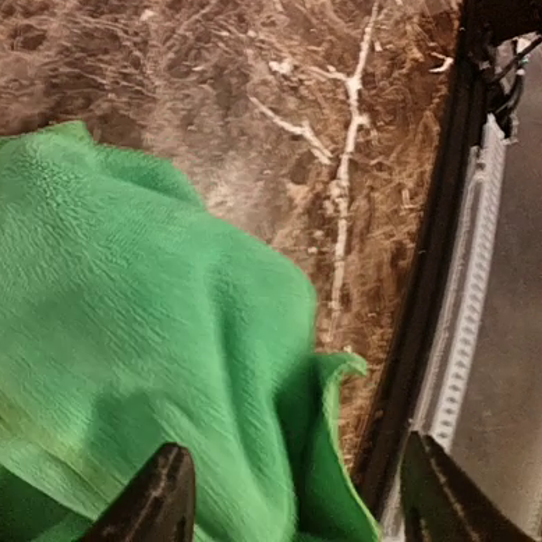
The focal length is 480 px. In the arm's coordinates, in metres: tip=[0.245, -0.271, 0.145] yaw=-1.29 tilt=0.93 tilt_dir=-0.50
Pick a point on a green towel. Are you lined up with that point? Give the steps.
Green towel: at (63, 319)
Spot straight below the gripper: (89, 378)
Error right in the image ≈ -0.030 m
Error up in the image ≈ 0.029 m
Image right, in the arm's axes = (cos(yaw), sin(yaw)) = (cos(-1.29), sin(-1.29)) = (0.277, -0.961)
Image up, in the arm's axes = (-sin(yaw), cos(yaw)) = (0.961, 0.277)
Move = error right · image right + error up · image up = -0.030 · (0.277, -0.961) + 0.029 · (0.961, 0.277) = (0.020, 0.037) m
Target = tip + move = (0.245, -0.271) + (0.020, 0.037) = (0.265, -0.234) m
Distance to move = √(0.020² + 0.037²) = 0.042 m
Lined up (within 0.02 m)? 0.042 ≥ 0.02, so no
